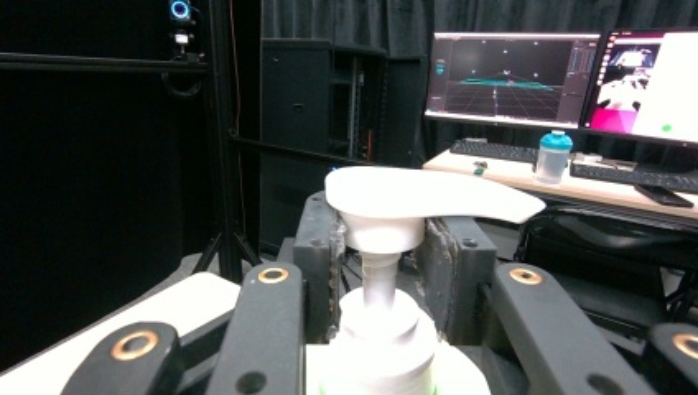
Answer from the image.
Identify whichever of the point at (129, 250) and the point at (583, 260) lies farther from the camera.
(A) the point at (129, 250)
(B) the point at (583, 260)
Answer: A
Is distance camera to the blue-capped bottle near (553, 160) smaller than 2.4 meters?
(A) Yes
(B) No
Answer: A
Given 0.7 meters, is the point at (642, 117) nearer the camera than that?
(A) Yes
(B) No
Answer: B
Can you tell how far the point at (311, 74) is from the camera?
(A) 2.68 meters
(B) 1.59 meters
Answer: B
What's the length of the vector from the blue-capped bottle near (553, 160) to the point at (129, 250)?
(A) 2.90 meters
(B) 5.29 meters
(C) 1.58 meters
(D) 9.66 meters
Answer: C
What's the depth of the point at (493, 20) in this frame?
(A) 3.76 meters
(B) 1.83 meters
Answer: B
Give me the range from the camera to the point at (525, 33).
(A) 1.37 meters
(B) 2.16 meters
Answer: A
